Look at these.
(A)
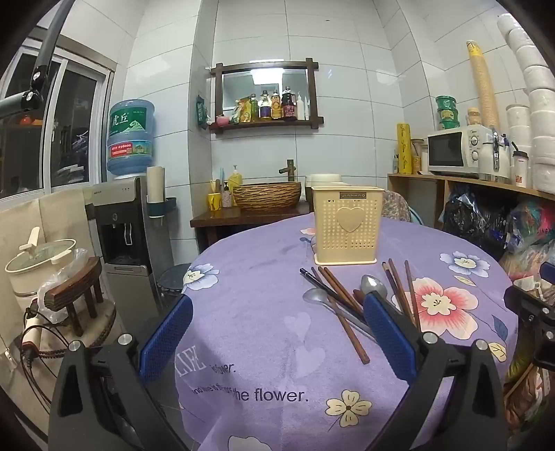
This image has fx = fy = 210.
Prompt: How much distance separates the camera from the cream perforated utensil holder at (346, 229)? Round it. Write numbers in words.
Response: Forty centimetres

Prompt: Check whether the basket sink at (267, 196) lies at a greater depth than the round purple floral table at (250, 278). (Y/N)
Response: Y

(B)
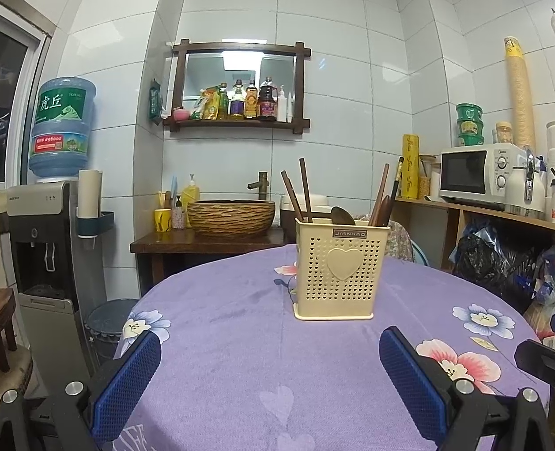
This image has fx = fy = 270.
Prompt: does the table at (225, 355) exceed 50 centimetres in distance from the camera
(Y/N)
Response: N

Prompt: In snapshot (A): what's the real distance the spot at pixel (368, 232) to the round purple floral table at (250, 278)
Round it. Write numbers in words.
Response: Twenty-five centimetres

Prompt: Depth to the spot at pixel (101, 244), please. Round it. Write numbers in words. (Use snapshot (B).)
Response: Ninety-seven centimetres

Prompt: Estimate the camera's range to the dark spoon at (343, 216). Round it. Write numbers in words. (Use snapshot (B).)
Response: Forty-three centimetres

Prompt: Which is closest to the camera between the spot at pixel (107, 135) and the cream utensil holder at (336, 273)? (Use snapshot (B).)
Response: The cream utensil holder at (336, 273)

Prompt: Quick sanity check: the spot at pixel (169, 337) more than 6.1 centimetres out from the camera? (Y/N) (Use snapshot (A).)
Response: Y

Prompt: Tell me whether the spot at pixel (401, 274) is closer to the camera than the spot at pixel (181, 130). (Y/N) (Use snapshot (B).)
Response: Y

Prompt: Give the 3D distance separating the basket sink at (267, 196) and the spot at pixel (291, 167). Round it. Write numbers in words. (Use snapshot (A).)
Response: Forty-one centimetres

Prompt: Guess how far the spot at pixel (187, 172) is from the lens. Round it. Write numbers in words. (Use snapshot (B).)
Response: One hundred thirty-nine centimetres

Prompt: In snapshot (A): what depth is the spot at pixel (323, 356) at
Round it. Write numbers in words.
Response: Twenty centimetres

